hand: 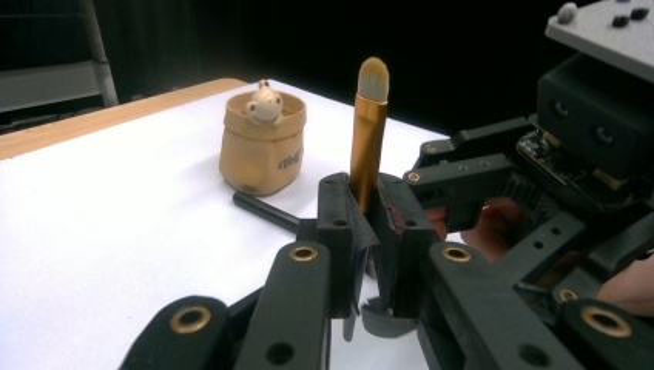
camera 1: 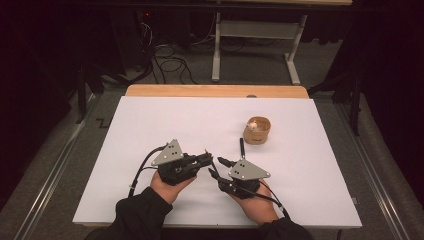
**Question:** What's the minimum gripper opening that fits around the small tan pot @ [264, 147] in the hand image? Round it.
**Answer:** Width-wise, the small tan pot @ [264, 147] in the hand image comes in at 7 cm.

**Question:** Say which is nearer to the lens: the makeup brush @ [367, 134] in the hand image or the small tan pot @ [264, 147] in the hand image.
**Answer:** Of the makeup brush @ [367, 134] in the hand image and the small tan pot @ [264, 147] in the hand image, nearest the camera position is the makeup brush.

